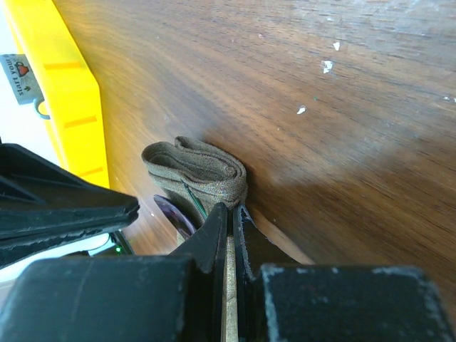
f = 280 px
Relative to the end effector, the case located at column 204, row 169 falls on the left.
Moving straight along its axis, the tool tip reaches the level of the case located at column 204, row 169 after 0.022 m.
